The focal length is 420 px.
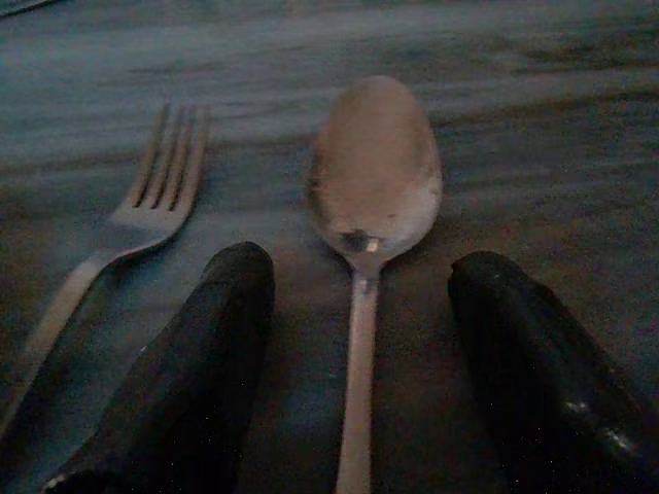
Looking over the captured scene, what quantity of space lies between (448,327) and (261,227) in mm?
58

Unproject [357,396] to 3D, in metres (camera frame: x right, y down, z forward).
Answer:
(0.006, 0.031, 0.083)

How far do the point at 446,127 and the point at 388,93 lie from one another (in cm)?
2.8

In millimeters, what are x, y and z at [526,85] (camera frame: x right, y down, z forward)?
(84, -65, 173)

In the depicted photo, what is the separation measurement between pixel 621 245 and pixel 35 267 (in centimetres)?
15.9

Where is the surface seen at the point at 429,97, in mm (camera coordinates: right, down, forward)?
(42, -59, 171)

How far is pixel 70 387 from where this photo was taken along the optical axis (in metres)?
0.089

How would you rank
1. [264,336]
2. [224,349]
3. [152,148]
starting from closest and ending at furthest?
[224,349] < [264,336] < [152,148]

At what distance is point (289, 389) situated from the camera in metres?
0.087

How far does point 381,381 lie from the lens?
88 mm

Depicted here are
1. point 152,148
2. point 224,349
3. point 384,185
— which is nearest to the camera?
point 224,349

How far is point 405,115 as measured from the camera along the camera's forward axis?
13.6 cm

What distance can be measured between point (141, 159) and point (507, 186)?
0.125m

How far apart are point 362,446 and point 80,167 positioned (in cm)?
13.6

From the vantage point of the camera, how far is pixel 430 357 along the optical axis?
9.1cm

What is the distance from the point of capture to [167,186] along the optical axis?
0.442 ft

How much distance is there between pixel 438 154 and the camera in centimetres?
14.0

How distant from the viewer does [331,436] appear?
0.081 m

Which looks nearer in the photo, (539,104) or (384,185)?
(384,185)

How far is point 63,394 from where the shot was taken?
88 mm

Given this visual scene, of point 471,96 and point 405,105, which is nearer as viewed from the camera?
point 405,105

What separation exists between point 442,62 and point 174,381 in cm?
18.6
